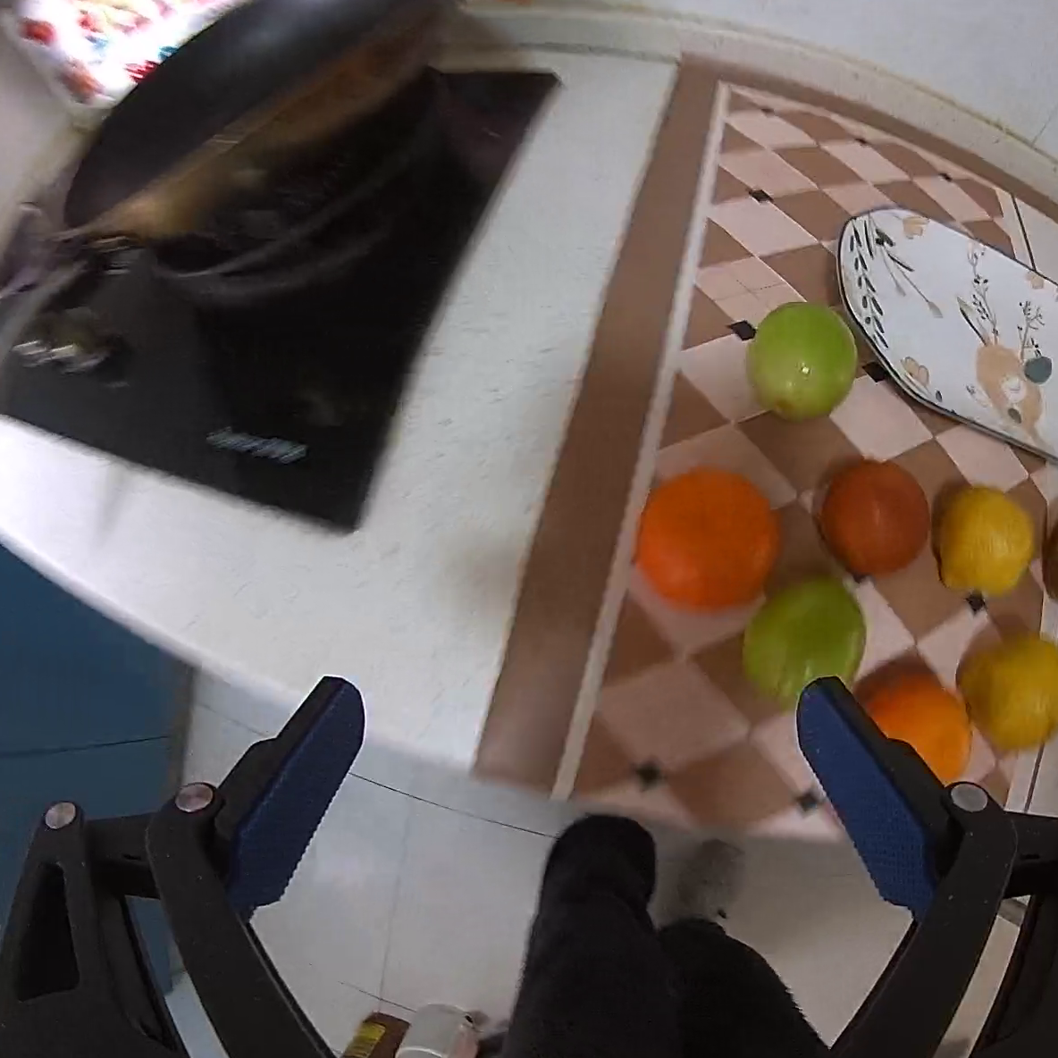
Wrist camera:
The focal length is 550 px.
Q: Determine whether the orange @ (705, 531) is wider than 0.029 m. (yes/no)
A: yes
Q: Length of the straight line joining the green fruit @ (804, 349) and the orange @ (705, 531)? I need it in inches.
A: 4 in
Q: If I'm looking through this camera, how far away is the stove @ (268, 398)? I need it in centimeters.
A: 27 cm
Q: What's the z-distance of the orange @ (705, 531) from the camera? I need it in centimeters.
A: 20 cm
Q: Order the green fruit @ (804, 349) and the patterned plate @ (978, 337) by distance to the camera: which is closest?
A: the green fruit
